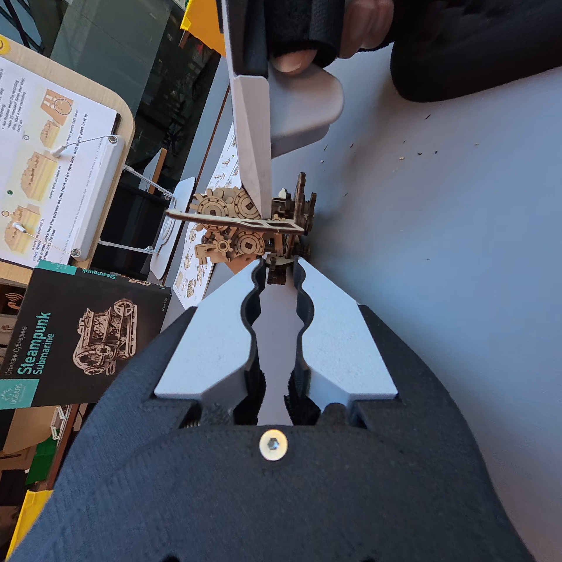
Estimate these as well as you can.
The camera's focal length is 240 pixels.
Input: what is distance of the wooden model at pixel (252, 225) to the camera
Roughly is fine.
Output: 13 centimeters.
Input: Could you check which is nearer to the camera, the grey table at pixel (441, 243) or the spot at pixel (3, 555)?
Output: The grey table at pixel (441, 243).
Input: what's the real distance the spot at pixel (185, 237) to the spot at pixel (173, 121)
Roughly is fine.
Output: 481 centimeters.
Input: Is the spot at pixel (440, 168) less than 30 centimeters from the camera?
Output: Yes.
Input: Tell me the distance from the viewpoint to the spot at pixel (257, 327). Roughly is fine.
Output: 20 centimeters.
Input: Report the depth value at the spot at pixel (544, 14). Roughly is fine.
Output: 9 centimeters.
